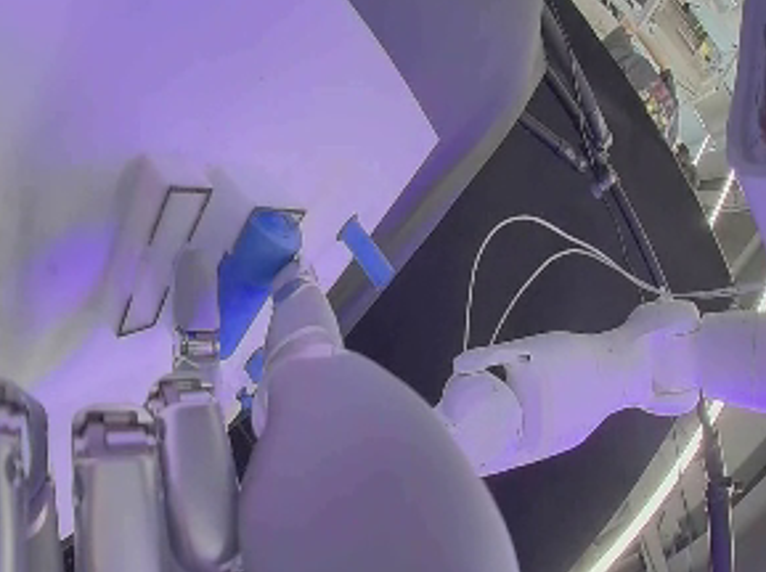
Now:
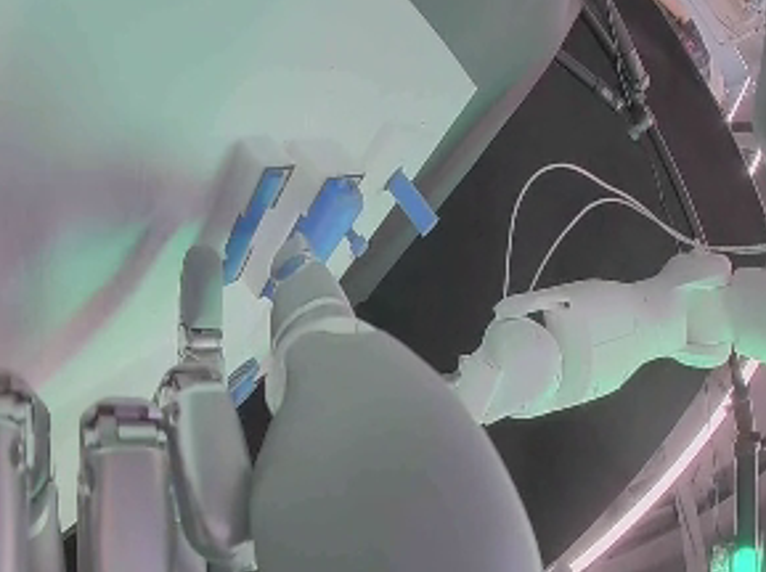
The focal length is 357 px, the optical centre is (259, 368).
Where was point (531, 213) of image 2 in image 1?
[492, 266]
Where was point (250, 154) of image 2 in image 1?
[157, 172]
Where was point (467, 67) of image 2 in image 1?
[430, 115]
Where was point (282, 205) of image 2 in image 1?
[200, 236]
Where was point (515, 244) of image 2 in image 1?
[475, 298]
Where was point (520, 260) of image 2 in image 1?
[481, 314]
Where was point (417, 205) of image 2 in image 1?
[376, 261]
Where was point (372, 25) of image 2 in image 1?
[314, 35]
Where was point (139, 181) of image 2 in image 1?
[15, 192]
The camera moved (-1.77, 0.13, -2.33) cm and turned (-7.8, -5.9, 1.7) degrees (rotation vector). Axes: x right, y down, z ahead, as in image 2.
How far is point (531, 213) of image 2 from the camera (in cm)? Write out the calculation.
In image 1: (492, 266)
Lens distortion: too large to triangulate
Estimated depth ≈ 54.9 cm
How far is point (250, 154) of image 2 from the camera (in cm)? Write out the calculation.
In image 1: (157, 172)
Lens distortion: too large to triangulate
Estimated depth ≈ 11.3 cm
